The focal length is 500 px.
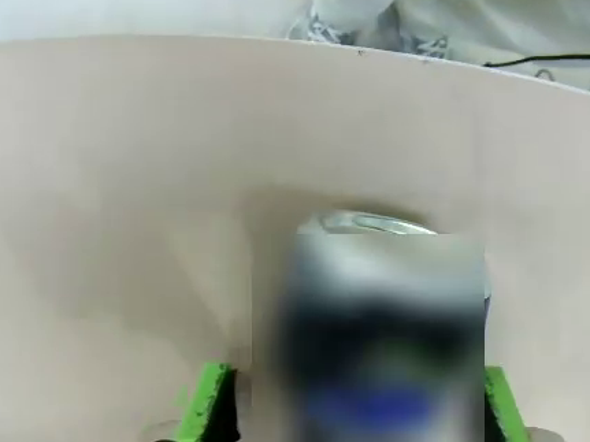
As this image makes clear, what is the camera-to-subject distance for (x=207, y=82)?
0.132 metres

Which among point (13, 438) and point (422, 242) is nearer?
point (422, 242)

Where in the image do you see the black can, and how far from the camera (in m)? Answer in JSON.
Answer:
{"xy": [367, 337], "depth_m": 0.102}

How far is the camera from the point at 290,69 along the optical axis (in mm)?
133

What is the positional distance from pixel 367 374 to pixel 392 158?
6.6cm

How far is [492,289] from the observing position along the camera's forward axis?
0.503ft

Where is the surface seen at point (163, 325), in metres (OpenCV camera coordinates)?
(-0.041, 0.031, 0.146)

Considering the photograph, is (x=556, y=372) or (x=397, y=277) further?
(x=556, y=372)

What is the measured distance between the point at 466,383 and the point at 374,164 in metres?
0.067

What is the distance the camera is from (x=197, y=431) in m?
0.106

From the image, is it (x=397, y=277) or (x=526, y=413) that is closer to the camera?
(x=397, y=277)

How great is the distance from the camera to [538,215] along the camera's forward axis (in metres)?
0.148

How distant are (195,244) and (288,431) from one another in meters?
0.064

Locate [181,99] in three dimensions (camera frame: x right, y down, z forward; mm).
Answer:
(-31, -34, 132)

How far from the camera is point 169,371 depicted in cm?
15.0

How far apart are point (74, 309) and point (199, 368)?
44 mm

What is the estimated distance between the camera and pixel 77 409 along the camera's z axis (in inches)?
5.95

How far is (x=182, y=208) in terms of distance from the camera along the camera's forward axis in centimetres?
13.9
